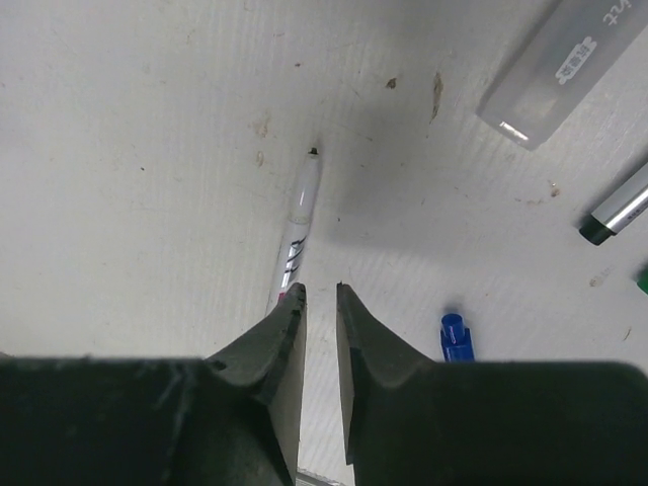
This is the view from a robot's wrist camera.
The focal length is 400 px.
Operator: Determine how far the end effector tips are from the white pen located at (307,184). Give it in inches.
Robot: 1.8in
